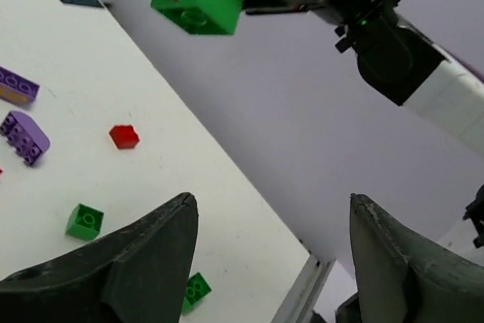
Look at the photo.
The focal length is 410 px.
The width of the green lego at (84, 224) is 0.036 metres.
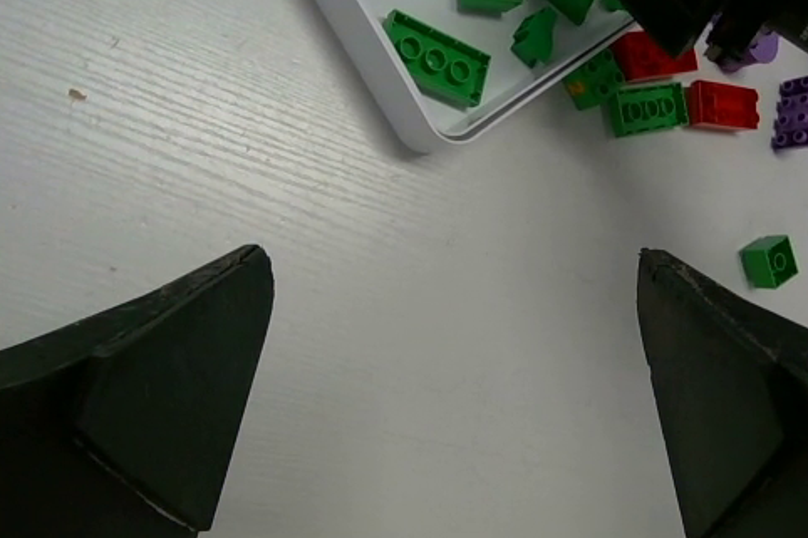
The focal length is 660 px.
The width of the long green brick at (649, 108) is 0.032 metres.
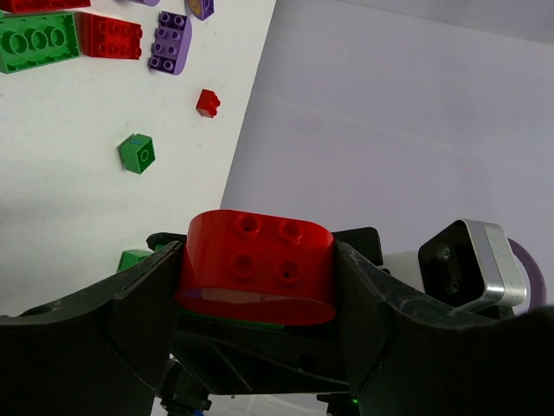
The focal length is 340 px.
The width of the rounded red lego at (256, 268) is 0.058 metres.
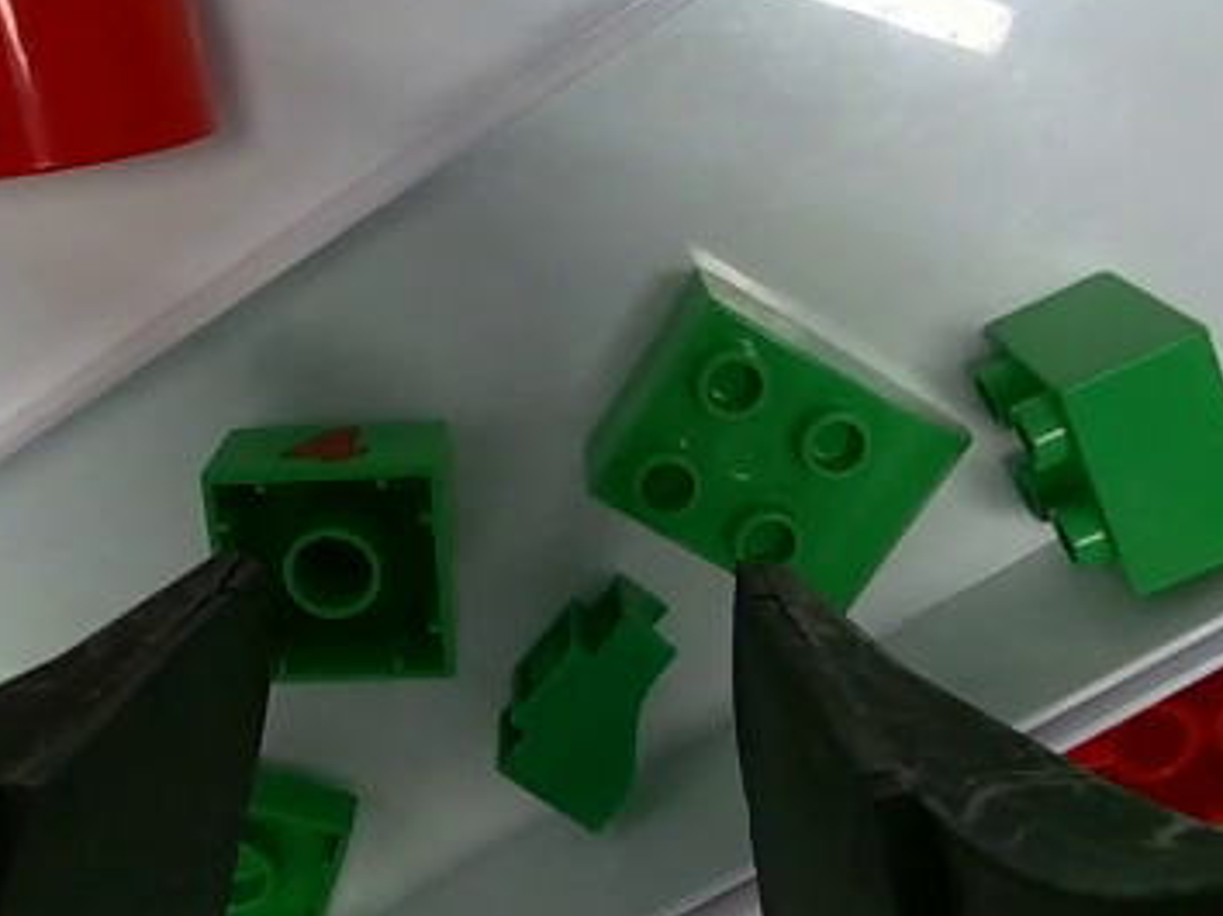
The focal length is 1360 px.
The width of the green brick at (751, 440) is 0.042 metres.
